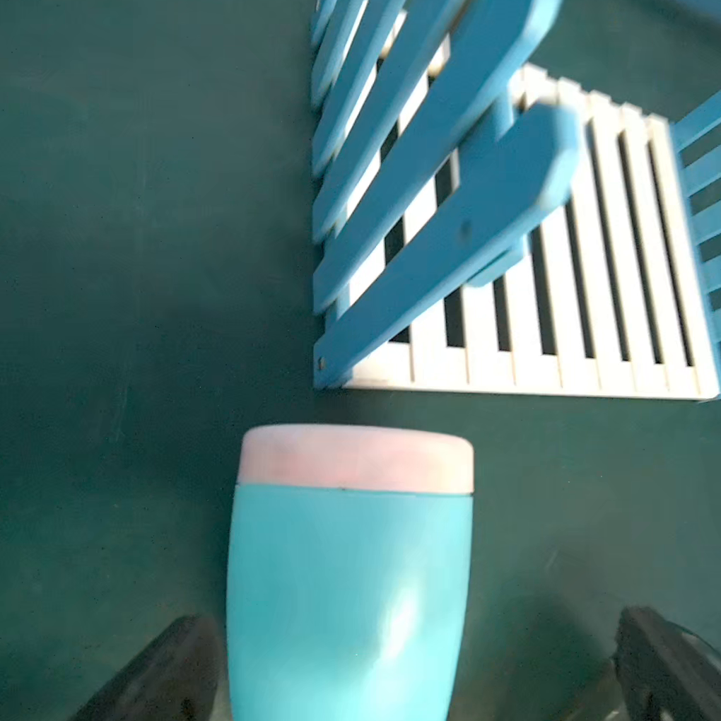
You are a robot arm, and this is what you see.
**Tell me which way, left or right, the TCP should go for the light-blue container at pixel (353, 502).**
left

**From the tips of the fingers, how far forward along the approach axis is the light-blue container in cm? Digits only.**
4

